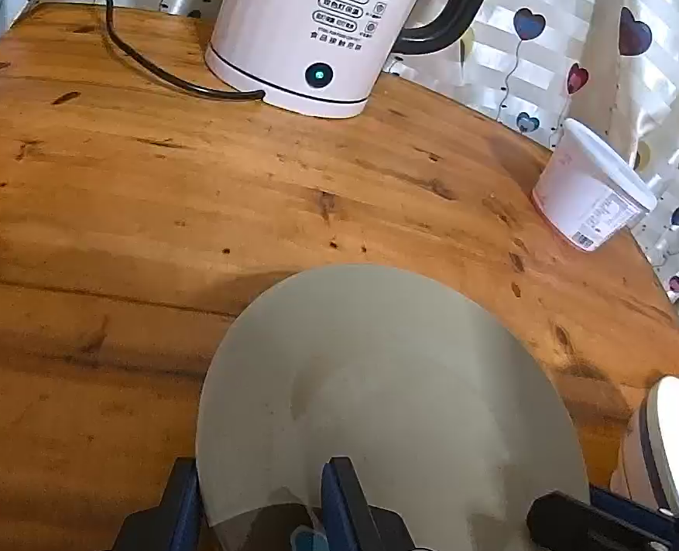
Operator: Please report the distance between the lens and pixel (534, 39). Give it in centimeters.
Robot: 54.5 cm
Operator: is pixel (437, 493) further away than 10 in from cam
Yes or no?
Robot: no
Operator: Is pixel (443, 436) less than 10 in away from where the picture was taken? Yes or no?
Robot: yes
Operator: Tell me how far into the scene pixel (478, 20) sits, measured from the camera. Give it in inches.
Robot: 20.6 in
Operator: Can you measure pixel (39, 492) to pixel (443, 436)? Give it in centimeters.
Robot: 14.1 cm
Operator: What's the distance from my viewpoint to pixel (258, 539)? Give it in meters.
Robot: 0.100 m
